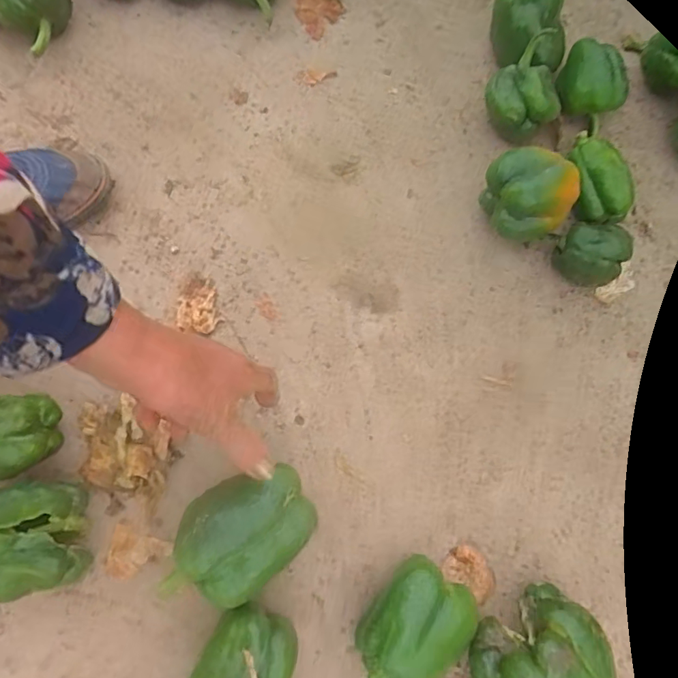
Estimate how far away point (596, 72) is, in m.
0.472
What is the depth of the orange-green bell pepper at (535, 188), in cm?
45.4
